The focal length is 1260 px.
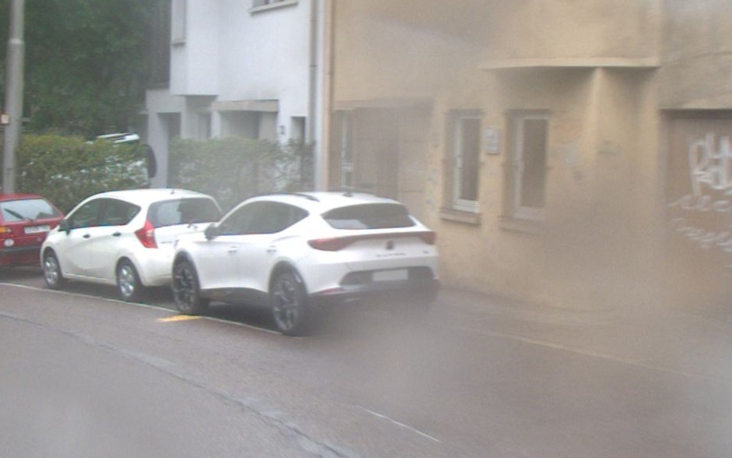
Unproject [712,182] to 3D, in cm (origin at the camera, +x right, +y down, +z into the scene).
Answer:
(380, -48, 1396)

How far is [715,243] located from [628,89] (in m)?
2.07

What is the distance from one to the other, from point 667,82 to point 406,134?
4.94 m

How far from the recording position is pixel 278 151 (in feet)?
71.9

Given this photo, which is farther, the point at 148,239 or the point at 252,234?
the point at 148,239

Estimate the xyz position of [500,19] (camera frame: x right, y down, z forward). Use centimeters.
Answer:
(167, -249, 1573)

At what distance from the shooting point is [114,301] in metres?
17.9

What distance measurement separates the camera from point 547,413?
915 centimetres

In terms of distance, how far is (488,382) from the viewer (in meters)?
10.5

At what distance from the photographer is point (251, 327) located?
14.8 m

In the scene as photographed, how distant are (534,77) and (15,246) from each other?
1006cm

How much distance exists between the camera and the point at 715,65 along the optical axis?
44.8ft

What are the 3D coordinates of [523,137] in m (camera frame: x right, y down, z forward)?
(2.07, -1.15, 16.56)

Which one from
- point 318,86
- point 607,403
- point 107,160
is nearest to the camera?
point 607,403

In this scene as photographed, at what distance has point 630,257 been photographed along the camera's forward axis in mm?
14984

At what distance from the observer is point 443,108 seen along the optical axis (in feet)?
59.8

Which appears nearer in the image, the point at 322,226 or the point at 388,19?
the point at 322,226

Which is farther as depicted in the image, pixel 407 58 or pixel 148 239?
pixel 407 58

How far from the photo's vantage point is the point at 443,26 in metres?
18.2

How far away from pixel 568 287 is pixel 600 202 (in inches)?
44.4

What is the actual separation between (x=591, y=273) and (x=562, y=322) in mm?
1100

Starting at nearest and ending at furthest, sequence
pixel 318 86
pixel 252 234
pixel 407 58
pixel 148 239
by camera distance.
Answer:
pixel 252 234 < pixel 148 239 < pixel 407 58 < pixel 318 86

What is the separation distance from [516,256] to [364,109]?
4.62 meters
